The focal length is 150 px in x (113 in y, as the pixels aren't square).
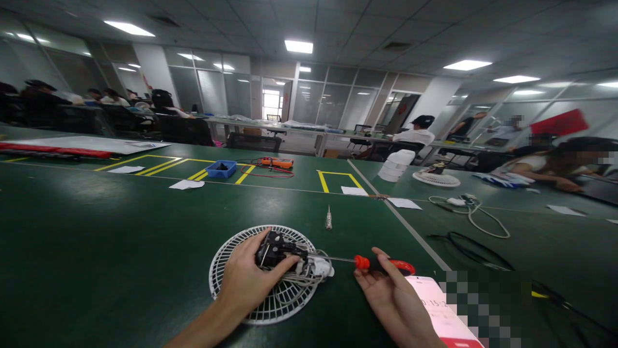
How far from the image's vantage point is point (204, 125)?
195.3 centimetres

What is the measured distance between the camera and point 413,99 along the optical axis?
18.714 ft

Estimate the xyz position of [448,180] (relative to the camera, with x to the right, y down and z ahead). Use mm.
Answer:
(773, 52, 937)

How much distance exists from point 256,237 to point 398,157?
0.855 m

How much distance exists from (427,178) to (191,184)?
3.954ft

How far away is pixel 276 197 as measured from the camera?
0.576 m

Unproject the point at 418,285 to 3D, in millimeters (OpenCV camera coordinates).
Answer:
(222, 302, 319)

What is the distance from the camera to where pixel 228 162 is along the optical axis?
73.7cm

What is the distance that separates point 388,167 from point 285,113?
635.9 cm

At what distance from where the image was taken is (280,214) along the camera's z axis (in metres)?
0.479

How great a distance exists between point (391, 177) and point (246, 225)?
80.0 cm

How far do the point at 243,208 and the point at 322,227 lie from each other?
0.263 metres

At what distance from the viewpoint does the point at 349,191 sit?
0.687m

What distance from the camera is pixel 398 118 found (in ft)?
20.249

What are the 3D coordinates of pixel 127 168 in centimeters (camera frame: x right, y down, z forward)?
(-79.8, -3.0, 60.0)

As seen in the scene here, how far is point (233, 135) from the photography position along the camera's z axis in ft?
3.901

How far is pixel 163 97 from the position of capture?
84.55 inches
